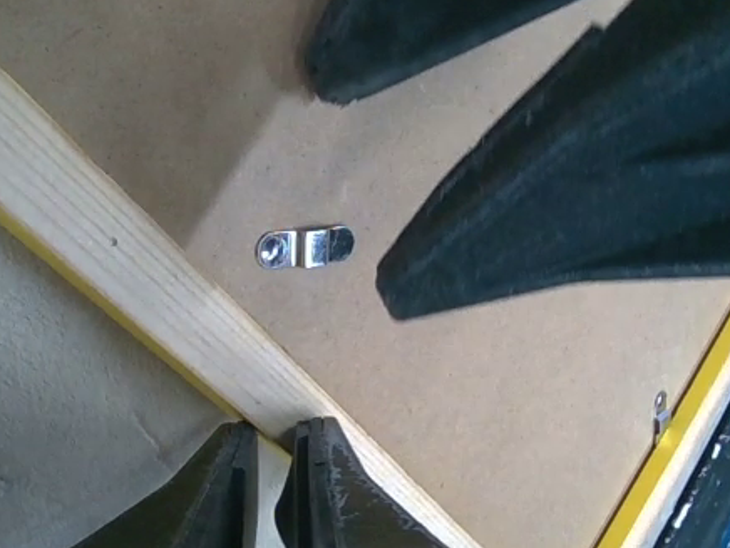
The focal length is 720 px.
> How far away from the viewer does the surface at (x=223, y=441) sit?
12.1 centimeters.
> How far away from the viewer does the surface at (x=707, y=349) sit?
29.7 centimeters.
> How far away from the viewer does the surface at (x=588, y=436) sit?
24.6 centimeters.
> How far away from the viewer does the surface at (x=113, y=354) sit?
13.4 centimeters.
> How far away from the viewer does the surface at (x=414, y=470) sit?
18.8 centimeters.
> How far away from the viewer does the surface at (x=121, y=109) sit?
11.7 centimeters.
